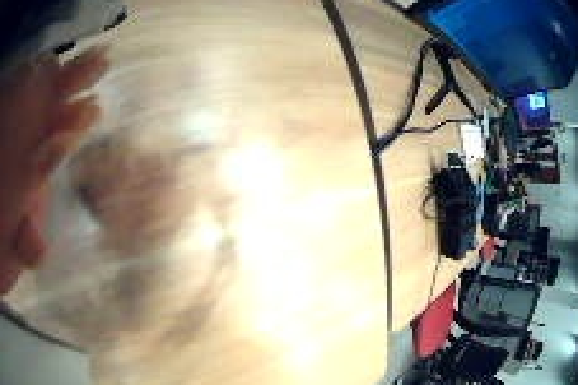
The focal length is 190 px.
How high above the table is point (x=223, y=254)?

0.0 inches

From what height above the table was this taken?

6.0 inches

